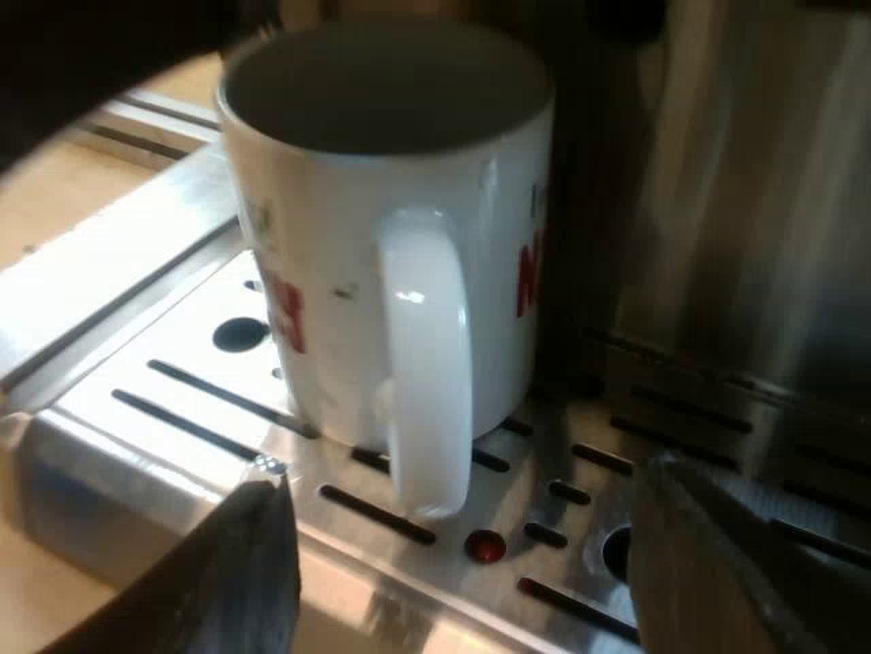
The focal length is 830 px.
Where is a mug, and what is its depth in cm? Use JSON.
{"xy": [387, 232], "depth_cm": 18.0}
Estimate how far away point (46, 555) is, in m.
0.273
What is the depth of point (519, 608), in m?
0.204
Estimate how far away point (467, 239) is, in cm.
19.0
